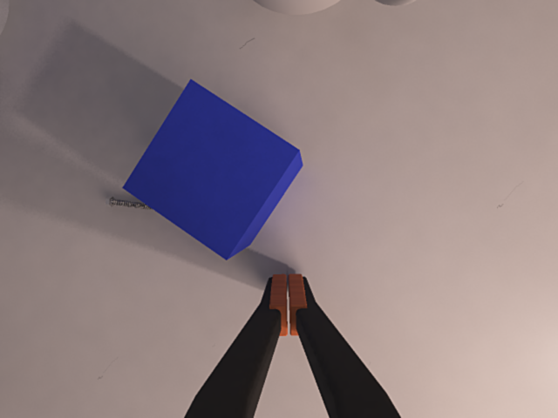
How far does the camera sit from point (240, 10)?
0.164 meters

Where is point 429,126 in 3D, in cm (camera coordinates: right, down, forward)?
(6.9, -3.8, 15.6)

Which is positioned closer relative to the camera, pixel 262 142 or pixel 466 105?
pixel 262 142

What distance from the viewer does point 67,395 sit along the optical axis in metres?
0.175

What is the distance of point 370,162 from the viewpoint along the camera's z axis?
158 millimetres

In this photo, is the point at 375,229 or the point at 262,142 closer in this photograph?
the point at 262,142

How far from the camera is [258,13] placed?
0.534ft

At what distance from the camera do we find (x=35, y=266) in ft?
0.576

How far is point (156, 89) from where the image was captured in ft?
0.552

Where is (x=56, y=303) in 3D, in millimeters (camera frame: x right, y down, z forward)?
(-115, 49, 175)

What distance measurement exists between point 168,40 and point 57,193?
0.096m

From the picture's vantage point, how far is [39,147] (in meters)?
0.175

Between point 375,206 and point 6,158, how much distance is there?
190 mm

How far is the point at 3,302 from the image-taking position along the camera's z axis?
17.8 centimetres

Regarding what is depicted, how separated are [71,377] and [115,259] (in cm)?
6.6

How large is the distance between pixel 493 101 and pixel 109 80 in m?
0.184
